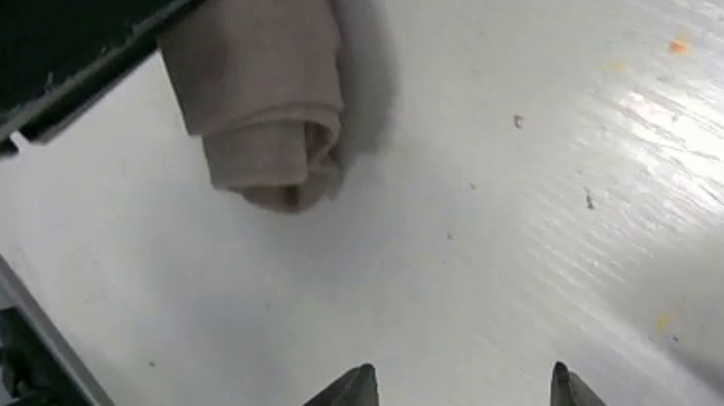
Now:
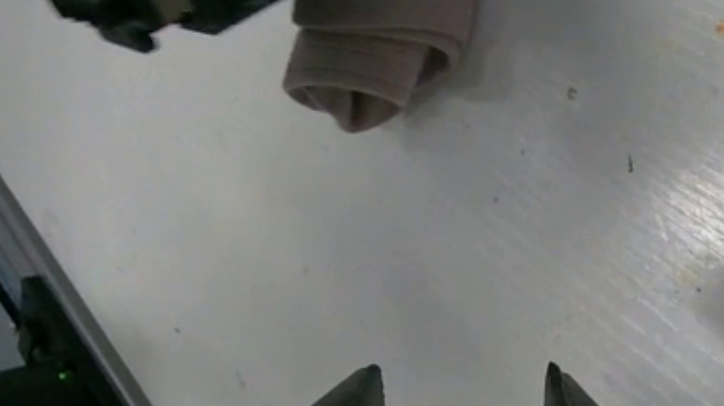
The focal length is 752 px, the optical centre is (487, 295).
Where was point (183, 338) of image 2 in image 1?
[158, 372]
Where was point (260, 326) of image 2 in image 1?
[230, 362]
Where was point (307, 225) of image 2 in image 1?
[262, 260]
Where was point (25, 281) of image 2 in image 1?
[1, 314]
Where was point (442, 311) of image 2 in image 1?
[409, 352]
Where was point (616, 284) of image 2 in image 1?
[586, 329]
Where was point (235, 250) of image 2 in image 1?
[195, 284]
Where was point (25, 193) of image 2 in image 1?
out of view
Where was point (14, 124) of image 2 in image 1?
out of view
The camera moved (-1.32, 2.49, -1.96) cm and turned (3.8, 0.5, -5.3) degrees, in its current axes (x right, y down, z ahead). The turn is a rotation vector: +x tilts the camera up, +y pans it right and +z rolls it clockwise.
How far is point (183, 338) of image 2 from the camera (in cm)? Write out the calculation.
Same point in image 1: (158, 372)
Lens distortion: small
With the camera's turn undone = (158, 372) rotated by (-3.8, -0.5, 5.3) degrees = (139, 392)
Disparity in y = 392 − 338 = 54 px
Pixels from centre = 392 − 295 = 97 px
Depth = (focal length × move down − pixels from centre × move ahead) / disparity = (752 × 2.49 − 97 × (-1.96)) / 54 = (1872.48 − (-190.12)) / 54 = 2062.6 / 54 = 38.2 cm
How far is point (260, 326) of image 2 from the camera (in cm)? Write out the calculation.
Same point in image 1: (230, 362)
Lens distortion: small
With the camera's turn undone = (230, 362) rotated by (-3.8, -0.5, 5.3) degrees = (213, 388)
Disparity in y = 388 − 326 = 62 px
Pixels from centre = 388 − 295 = 93 px
Depth = (focal length × move down − pixels from centre × move ahead) / disparity = (752 × 2.49 − 93 × (-1.96)) / 62 = (1872.48 − (-182.28)) / 62 = 2054.76 / 62 = 33.1 cm
